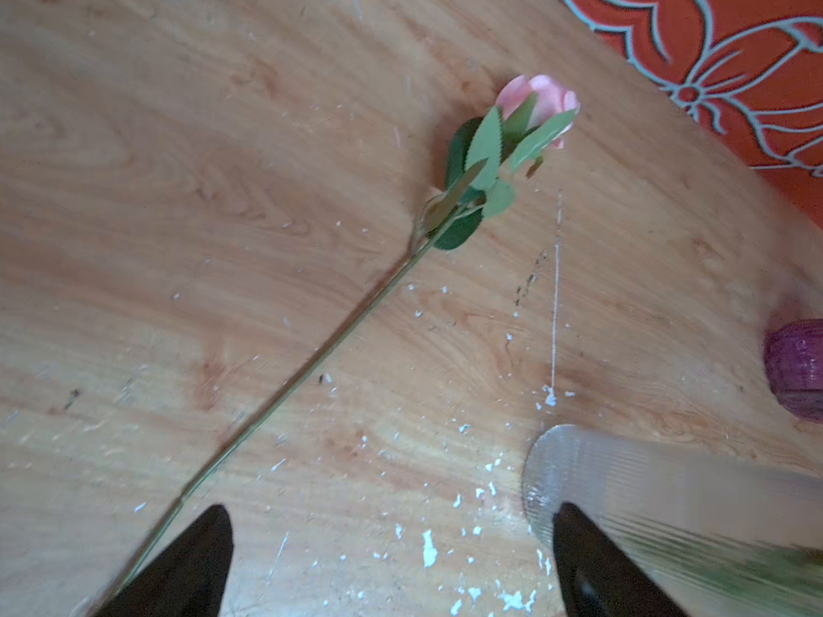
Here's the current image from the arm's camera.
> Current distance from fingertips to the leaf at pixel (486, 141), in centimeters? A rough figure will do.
Close to 23 centimeters.
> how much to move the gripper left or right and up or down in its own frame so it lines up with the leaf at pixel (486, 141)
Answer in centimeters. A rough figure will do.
The sideways and vertical offset from the gripper's axis to the leaf at pixel (486, 141) is 7 centimeters to the right and 7 centimeters up.
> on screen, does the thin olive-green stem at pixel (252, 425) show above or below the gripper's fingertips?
The thin olive-green stem at pixel (252, 425) appears above the gripper's fingertips in the shot.
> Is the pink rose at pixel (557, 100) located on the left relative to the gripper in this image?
No
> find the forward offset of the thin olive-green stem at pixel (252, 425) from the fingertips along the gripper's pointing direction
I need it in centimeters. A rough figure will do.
About 10 centimeters, forward only.
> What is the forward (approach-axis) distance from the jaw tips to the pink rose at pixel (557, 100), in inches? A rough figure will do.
Approximately 10 inches.
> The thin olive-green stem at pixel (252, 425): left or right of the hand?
Left, as far as I can tell.
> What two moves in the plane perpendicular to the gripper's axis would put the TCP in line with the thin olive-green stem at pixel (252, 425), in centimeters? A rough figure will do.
Move the gripper 7 centimeters to the left and 6 centimeters down.
